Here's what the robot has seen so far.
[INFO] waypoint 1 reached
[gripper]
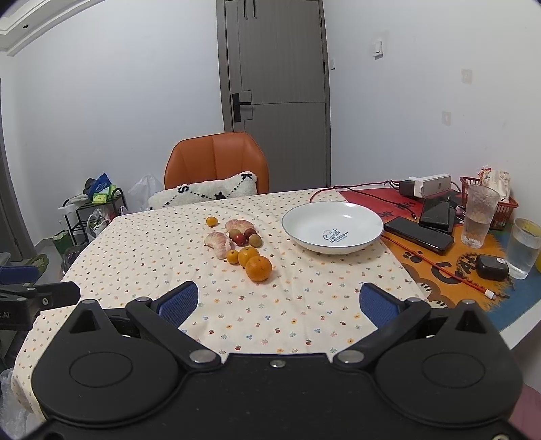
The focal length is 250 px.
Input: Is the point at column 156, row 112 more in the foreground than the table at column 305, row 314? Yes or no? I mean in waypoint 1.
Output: no
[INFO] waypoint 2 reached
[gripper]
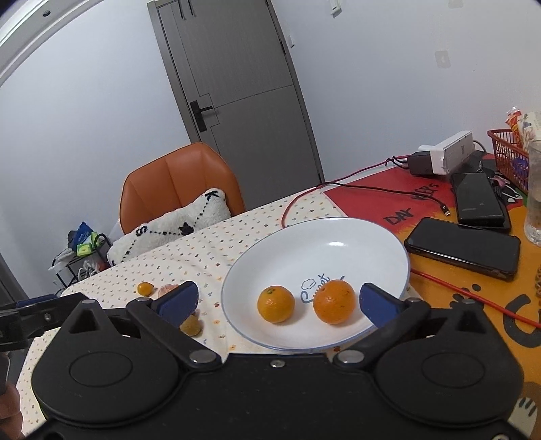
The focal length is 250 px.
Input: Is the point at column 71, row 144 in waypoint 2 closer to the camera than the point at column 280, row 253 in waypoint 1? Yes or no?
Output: no
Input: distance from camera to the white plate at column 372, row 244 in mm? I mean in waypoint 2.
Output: approximately 289 millimeters
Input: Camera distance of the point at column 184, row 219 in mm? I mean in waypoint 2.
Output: approximately 843 millimeters
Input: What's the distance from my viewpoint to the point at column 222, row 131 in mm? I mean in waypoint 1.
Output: approximately 1937 millimeters
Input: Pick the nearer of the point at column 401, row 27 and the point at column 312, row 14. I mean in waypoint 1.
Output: the point at column 401, row 27
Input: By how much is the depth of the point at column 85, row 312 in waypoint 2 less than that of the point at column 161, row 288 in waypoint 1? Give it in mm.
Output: 325 millimeters
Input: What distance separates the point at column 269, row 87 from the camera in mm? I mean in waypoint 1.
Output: approximately 1827 millimeters
